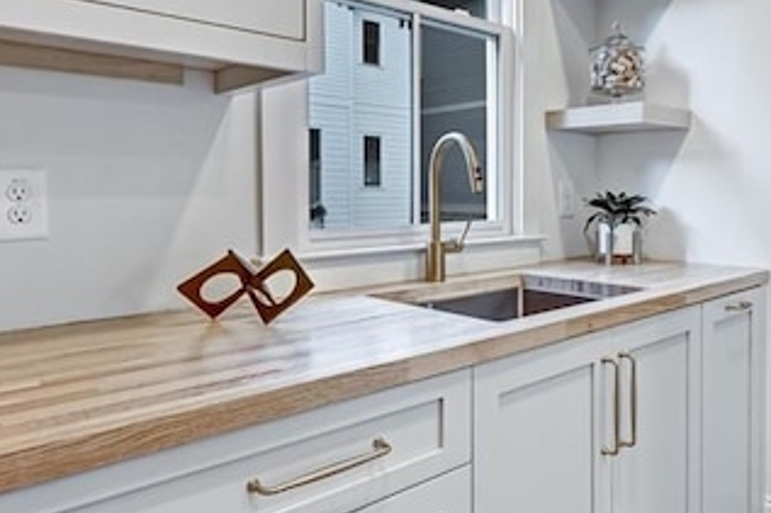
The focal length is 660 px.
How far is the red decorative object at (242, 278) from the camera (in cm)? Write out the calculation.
Opposite edges: (176, 287), (314, 286)
Physical span ≈ 26.5 cm
Span in the image = √((314 - 176)² + (287 - 286)²) = 138 px
Depth = focal length · physical span / span in the image = 660 · 26.5 / 138 = 126.7 cm
